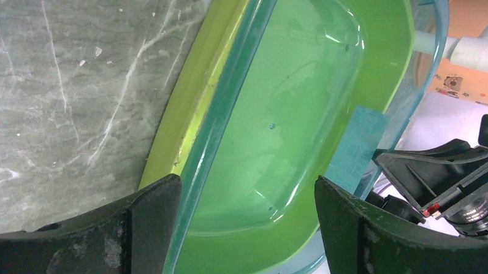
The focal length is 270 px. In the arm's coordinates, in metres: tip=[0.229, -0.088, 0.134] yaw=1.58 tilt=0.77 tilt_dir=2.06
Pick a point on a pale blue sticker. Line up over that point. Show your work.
Pale blue sticker: at (369, 122)
Where the gripper would land: (206, 148)
Gap right in the picture: about 0.236 m
Gap up in the picture: about -0.056 m, ignoring height (the point only appears above the landing spot because of the viewpoint)
Picture right, in the arm's axes = (cos(yaw), sin(yaw)) = (cos(1.58), sin(1.58)) = (-0.009, 1.000)
Picture up, in the arm's axes = (-sin(yaw), cos(yaw)) = (-1.000, -0.009)
Move = gap right * picture right + gap up * picture up = 0.236 * (-0.009, 1.000) + (-0.056) * (-1.000, -0.009) = (0.054, 0.237) m
Goal = tip + move = (0.229, -0.088) + (0.054, 0.237) = (0.283, 0.149) m
Distance to move = sqrt(0.054^2 + 0.237^2) = 0.243 m
Lined up before moving (within 0.02 m)? 0.243 >= 0.02, so no
